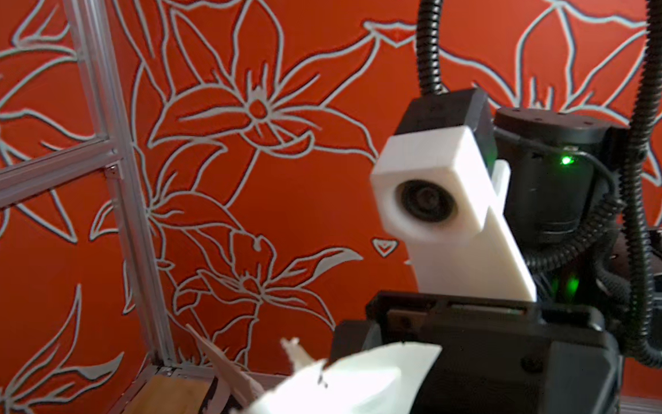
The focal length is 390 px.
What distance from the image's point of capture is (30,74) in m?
0.53

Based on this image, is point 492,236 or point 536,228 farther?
point 536,228

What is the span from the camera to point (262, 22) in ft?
1.84

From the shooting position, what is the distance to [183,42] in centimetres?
59.3

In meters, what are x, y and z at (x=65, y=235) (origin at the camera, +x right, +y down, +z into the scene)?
(-0.379, 0.040, 0.594)

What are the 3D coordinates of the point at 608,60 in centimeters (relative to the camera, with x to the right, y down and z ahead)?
(36.1, -17.7, 48.0)

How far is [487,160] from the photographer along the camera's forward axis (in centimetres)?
12.7

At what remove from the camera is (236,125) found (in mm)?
622

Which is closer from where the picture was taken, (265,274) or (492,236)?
(492,236)

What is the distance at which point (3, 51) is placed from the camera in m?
0.50

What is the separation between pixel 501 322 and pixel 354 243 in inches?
19.99

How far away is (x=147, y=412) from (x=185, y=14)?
587 mm

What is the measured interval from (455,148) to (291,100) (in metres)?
0.50

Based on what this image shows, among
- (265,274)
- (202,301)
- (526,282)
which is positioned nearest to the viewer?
(526,282)

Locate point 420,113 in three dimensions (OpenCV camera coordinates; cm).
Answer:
(3.1, -3.0, 13.1)

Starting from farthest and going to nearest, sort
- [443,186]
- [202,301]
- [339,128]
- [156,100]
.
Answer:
[202,301]
[156,100]
[339,128]
[443,186]

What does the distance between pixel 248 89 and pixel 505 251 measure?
52.6 cm

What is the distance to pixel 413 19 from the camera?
51.5 centimetres

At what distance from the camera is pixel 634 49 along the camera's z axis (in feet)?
1.54

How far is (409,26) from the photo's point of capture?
0.52 meters

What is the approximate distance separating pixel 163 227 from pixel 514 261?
68.4 cm

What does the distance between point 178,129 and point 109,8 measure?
17.3 cm
